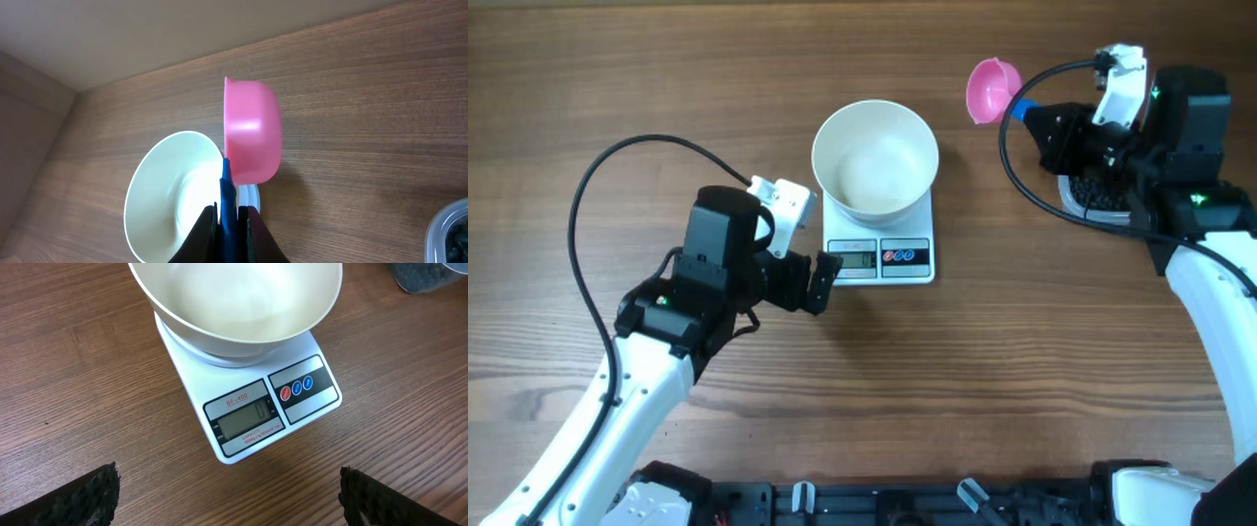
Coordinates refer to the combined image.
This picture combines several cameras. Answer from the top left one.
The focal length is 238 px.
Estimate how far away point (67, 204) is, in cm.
61.6
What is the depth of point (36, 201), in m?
0.72
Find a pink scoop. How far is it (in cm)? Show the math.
Position in the image: (252, 139)
Edges: (224, 131), (282, 131)
Size in the image = 282 − 224 = 58 px
True size ≈ 3.2 cm
Depth = focal length × true size / size in the image = 238 × 3.2 / 58 = 13.1 cm
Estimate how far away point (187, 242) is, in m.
0.07
